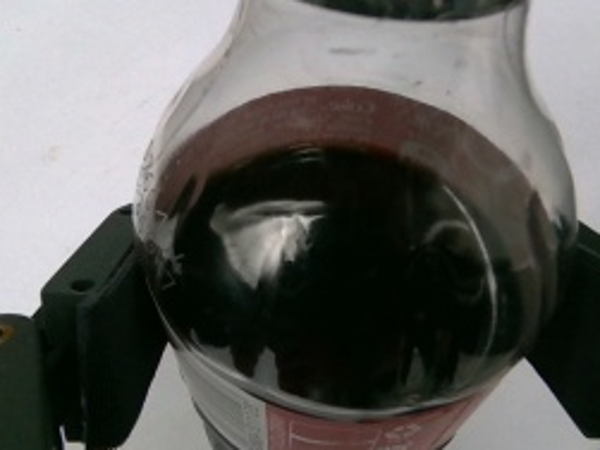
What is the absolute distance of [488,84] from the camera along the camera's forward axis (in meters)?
0.065

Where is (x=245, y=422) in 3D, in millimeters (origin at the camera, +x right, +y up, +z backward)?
(-9, -32, -83)

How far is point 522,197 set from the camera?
0.237 feet

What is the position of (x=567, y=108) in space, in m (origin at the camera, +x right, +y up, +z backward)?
(0.158, 0.069, -0.306)

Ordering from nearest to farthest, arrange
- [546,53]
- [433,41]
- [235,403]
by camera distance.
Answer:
1. [433,41]
2. [235,403]
3. [546,53]

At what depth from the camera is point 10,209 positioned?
0.243 meters

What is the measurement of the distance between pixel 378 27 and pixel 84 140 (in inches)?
9.80

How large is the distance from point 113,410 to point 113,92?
0.254m

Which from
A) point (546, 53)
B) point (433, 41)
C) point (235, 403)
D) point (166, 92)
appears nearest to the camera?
point (433, 41)

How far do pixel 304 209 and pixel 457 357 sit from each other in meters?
0.030

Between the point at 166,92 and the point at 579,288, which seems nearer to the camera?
the point at 579,288

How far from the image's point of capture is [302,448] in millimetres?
82

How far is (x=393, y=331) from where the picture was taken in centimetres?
6.9

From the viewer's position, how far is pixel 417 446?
84 mm

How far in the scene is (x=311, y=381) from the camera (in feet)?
0.231

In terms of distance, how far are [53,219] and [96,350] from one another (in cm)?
18.9

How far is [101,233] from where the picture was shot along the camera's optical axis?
0.091 meters

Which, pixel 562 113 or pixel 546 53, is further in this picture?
pixel 546 53

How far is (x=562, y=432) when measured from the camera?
0.635 ft

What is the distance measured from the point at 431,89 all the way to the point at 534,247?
2.9 centimetres

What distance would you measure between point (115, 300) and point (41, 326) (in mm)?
11

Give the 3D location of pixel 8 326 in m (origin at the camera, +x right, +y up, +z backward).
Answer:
(-0.041, -0.014, -0.072)

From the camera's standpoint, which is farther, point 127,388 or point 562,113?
point 562,113
